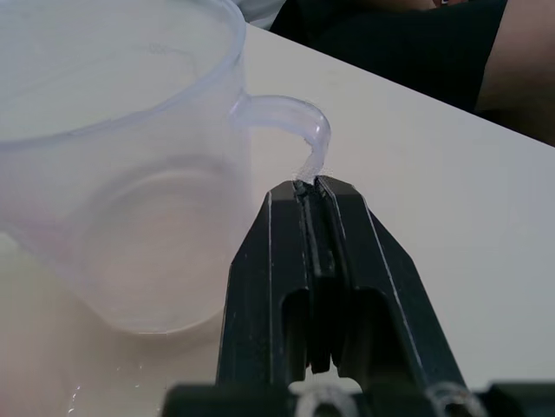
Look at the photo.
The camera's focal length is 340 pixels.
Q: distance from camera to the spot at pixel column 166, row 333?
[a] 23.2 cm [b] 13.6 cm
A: b
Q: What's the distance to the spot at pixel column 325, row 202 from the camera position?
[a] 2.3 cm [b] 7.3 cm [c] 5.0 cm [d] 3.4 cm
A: b
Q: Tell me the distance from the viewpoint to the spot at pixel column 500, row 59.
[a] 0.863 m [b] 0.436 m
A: b
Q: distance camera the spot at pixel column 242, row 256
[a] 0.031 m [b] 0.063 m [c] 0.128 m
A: b
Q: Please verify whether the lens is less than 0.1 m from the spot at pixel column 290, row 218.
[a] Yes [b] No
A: a
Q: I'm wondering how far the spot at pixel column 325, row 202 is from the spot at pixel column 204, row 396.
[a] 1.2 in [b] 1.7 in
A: b
